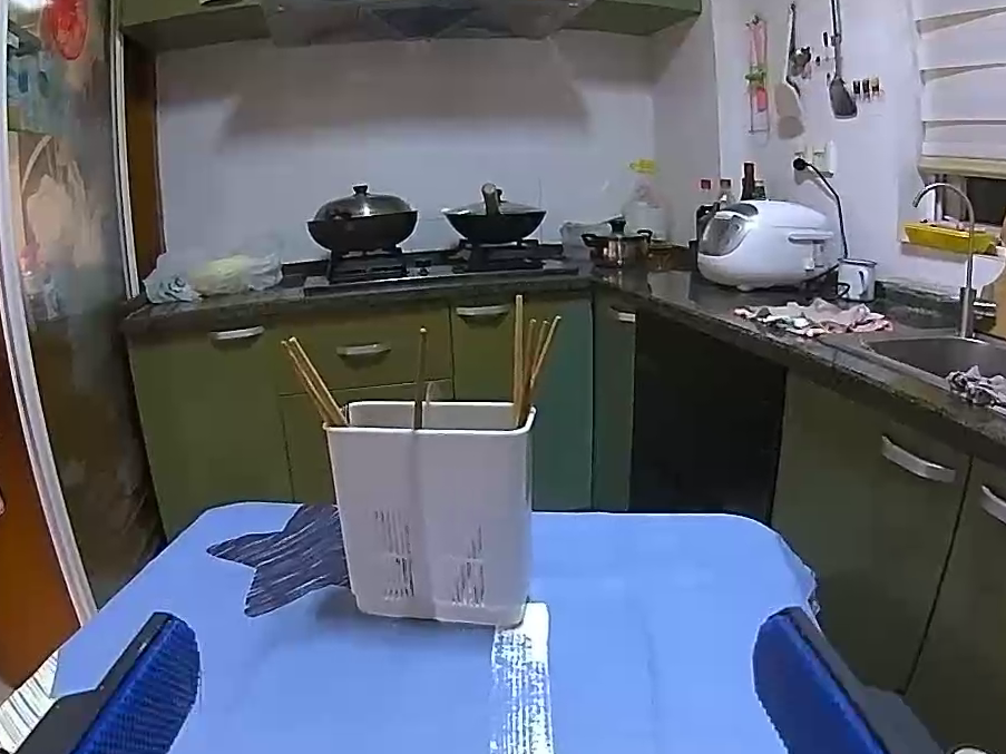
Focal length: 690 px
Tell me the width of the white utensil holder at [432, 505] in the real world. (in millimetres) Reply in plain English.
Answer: About 139 millimeters.
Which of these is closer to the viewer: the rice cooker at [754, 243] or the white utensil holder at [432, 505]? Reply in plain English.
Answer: Should be the white utensil holder.
